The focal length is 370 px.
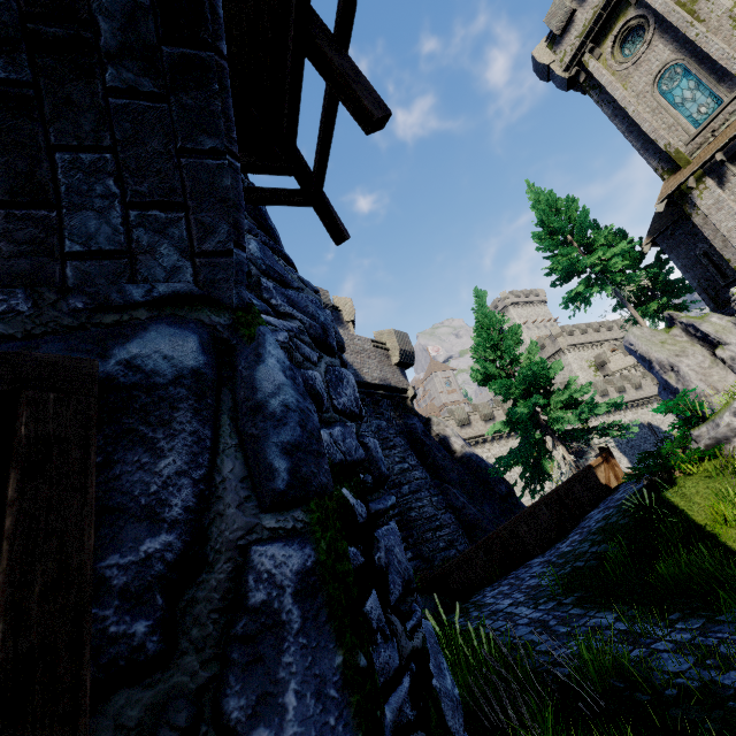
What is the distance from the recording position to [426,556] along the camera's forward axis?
42.5ft

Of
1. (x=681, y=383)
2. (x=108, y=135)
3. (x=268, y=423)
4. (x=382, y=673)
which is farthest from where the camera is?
(x=681, y=383)

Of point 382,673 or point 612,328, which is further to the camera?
point 612,328

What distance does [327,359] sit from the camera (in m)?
2.76

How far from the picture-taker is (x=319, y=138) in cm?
318

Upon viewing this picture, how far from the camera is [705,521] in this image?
7.61 meters

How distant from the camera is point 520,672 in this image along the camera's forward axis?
4.13 m

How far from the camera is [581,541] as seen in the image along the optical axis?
9875 millimetres

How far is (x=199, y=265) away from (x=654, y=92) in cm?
2785

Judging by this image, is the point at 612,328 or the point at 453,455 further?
the point at 612,328

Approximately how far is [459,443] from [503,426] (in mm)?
2288

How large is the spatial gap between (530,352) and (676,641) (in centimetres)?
1347

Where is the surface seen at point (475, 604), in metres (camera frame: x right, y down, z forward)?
(2.62, 5.75, 8.95)

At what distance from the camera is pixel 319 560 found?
0.91 m

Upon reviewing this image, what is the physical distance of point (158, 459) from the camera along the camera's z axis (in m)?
0.90

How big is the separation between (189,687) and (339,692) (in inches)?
12.2

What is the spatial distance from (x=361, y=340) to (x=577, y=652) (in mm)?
13551

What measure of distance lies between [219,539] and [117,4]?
5.09 feet

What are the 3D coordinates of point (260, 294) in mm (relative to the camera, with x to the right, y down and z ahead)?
(-768, -522, 2629)

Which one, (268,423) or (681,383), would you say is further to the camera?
(681,383)

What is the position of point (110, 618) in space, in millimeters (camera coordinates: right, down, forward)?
(-517, 503, 741)

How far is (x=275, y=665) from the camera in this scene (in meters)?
0.77

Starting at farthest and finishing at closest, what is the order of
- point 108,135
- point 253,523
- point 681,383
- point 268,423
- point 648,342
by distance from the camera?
1. point 648,342
2. point 681,383
3. point 108,135
4. point 268,423
5. point 253,523
